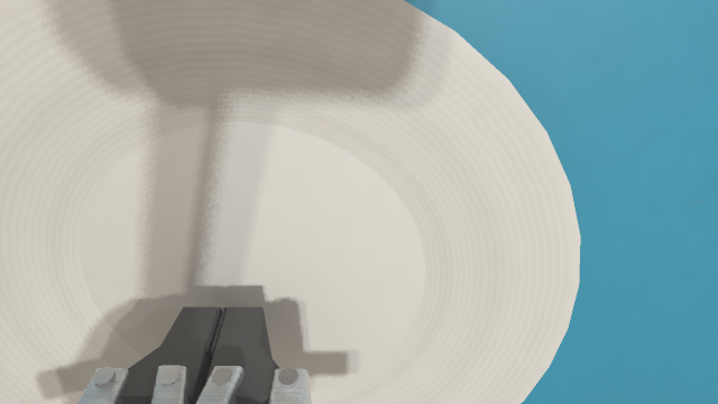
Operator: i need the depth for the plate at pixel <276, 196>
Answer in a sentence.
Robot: I'd say 130 millimetres.
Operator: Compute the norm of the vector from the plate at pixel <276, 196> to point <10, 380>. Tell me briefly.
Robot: Close to 100 millimetres.
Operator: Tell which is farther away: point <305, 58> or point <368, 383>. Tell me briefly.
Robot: Looks like point <368, 383>.
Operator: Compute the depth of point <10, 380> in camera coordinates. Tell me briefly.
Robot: Estimated at 146 millimetres.
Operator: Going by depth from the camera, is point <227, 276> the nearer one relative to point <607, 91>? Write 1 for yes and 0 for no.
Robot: 0
